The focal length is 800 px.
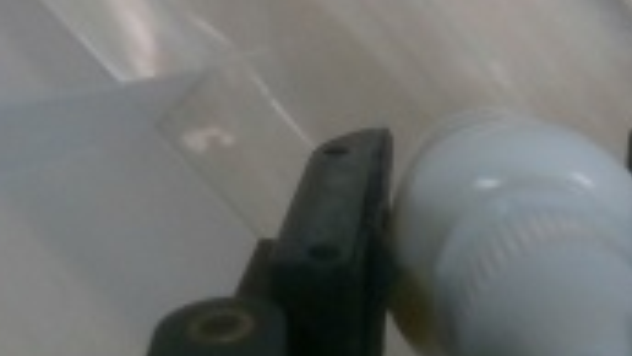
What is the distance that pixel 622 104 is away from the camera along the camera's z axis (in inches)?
6.29

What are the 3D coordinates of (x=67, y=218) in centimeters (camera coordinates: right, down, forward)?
(-5.2, 0.8, 18.0)

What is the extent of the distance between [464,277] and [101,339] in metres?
0.129

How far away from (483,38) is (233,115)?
5.4cm

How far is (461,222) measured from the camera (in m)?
0.080

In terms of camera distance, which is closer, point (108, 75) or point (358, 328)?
point (358, 328)

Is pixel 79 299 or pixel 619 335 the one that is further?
pixel 79 299

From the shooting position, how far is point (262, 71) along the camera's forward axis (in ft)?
0.549

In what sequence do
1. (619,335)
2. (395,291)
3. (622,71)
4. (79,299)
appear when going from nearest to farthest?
(619,335) → (395,291) → (622,71) → (79,299)

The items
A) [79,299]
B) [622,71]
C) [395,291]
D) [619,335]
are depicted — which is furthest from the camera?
[79,299]

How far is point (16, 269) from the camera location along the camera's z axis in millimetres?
184

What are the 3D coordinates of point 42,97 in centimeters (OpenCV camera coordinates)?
(-5.6, -1.7, 17.4)

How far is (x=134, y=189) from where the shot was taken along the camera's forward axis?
0.580 ft

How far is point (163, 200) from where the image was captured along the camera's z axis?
176 mm

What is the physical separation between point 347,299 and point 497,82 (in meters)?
0.099

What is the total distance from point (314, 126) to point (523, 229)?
0.098 metres

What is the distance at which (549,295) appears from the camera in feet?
0.225

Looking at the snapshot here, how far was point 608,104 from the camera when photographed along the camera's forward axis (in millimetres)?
160

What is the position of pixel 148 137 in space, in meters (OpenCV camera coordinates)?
(-0.034, -0.009, 0.174)

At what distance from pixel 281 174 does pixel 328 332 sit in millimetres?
98

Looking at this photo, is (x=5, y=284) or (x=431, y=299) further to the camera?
(x=5, y=284)

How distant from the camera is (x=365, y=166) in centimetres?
9.6

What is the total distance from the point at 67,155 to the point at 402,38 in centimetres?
7.4
